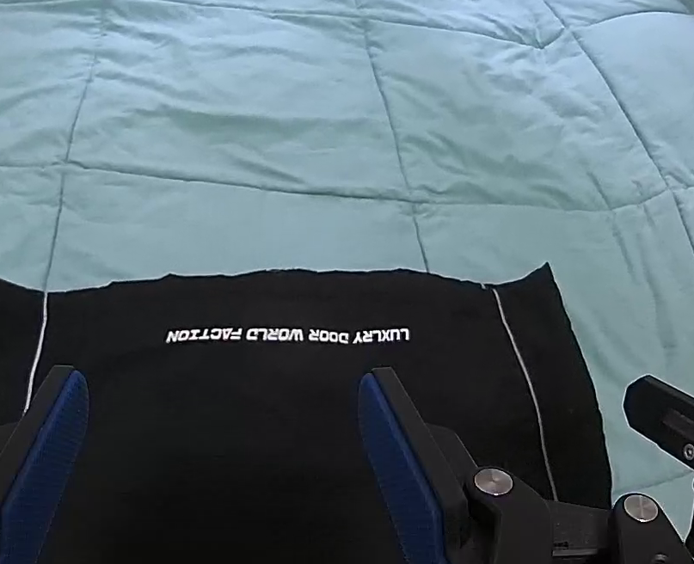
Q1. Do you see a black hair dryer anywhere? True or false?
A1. False

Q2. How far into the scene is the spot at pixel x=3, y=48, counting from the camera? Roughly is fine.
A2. 56 centimeters

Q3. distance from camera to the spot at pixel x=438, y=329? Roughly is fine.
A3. 43 centimeters

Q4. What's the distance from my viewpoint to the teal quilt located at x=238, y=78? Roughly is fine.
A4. 61 centimeters

